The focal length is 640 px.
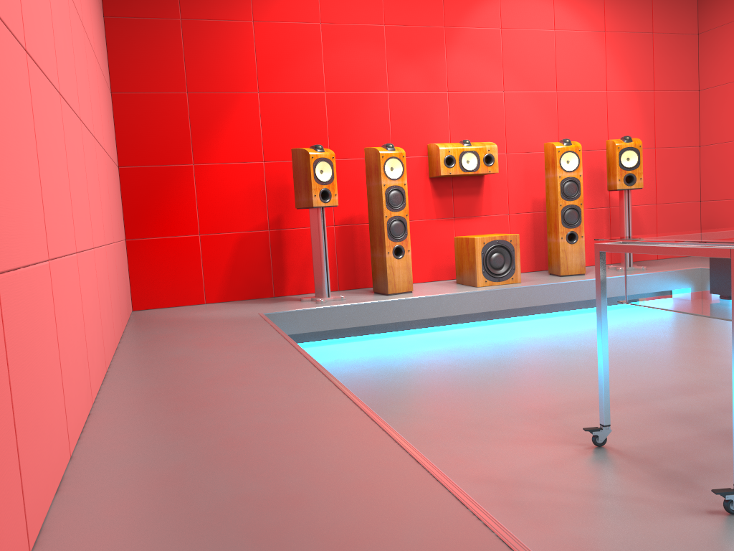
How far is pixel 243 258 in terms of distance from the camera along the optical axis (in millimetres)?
4657

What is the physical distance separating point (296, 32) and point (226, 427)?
143 inches

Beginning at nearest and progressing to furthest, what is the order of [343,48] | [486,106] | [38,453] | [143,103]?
[38,453] < [143,103] < [343,48] < [486,106]

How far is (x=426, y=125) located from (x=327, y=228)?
1140 mm

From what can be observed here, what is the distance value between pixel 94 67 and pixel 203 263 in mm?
1666

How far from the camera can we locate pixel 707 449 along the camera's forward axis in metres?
2.03

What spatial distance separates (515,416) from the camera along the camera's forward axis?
2473 mm

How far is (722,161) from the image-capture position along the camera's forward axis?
5609 millimetres

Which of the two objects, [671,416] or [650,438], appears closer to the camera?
[650,438]

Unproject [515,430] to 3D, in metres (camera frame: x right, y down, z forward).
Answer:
(0.54, 0.56, 2.32)

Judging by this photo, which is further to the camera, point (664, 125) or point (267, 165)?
point (664, 125)

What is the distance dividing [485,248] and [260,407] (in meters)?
2.93

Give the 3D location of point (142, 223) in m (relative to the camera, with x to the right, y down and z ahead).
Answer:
(-1.57, -0.36, 4.43)

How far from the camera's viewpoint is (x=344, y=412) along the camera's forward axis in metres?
1.84

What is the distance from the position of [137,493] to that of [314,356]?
242 cm

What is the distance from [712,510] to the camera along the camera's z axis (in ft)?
5.38

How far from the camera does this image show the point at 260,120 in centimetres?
463

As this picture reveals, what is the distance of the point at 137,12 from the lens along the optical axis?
14.2ft

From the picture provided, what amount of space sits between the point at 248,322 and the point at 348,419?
6.43 ft

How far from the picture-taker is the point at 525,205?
5328 mm

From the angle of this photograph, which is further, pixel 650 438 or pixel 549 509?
pixel 650 438

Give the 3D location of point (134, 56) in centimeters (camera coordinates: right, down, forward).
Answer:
(-159, -150, 434)

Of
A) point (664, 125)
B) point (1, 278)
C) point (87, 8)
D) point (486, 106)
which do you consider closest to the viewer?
point (1, 278)
